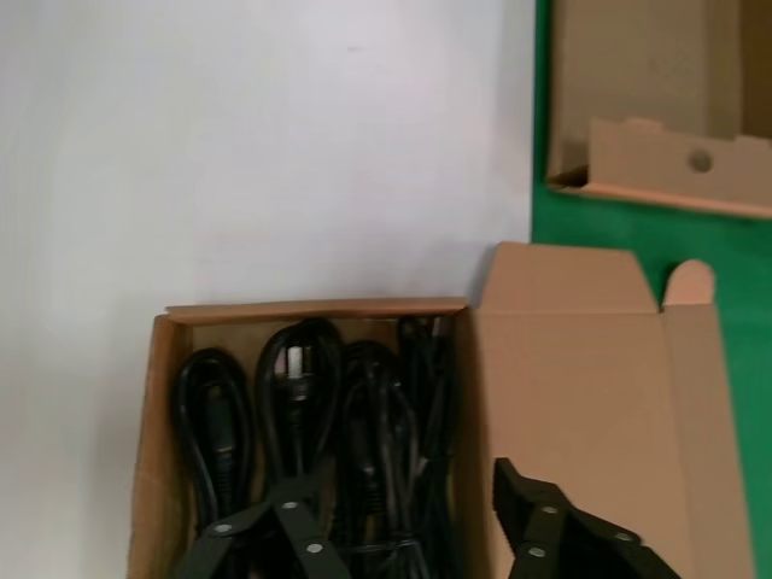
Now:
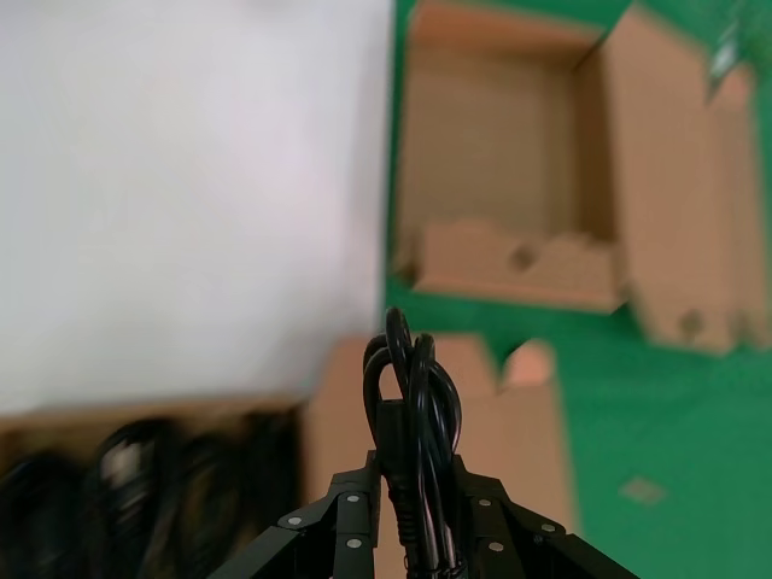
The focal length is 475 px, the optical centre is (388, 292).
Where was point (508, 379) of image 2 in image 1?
[670, 297]
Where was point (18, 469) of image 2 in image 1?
[191, 364]
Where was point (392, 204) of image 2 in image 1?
[542, 109]
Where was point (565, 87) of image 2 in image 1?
out of view
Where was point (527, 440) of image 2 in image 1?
[689, 366]
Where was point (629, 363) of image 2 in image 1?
out of view
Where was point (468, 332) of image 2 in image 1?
[623, 248]
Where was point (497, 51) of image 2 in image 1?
out of view
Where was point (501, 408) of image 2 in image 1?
[660, 330]
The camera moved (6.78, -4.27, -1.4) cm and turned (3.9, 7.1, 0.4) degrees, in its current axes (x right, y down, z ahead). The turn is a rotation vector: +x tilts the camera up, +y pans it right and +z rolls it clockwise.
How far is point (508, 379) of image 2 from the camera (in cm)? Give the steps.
In image 1: (670, 297)
Lens distortion: small
Without the rotation = (670, 297) rotated by (-3.9, -7.1, -0.4) degrees = (596, 326)
Disparity in x = 596 - 508 = 88 px
Pixels from centre = 596 - 388 = 208 px
Depth = (focal length · move right - pixels from centre · move ahead) / disparity = (475 · 6.78 - 208 · (-1.4)) / 88 = (3220.5 - (-291.2)) / 88 = 3511.7 / 88 = 39.9 cm
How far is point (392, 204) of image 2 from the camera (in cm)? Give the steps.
In image 1: (542, 109)
Lens distortion: small
Without the rotation = (542, 109) rotated by (-3.9, -7.1, -0.4) degrees = (475, 149)
Disparity in x = 475 - 392 = 83 px
Pixels from centre = 475 - 388 = 87 px
Depth = (focal length · move right - pixels from centre · move ahead) / disparity = (475 · 6.78 - 87 · (-1.4)) / 83 = (3220.5 - (-121.8)) / 83 = 3342.3 / 83 = 40.3 cm
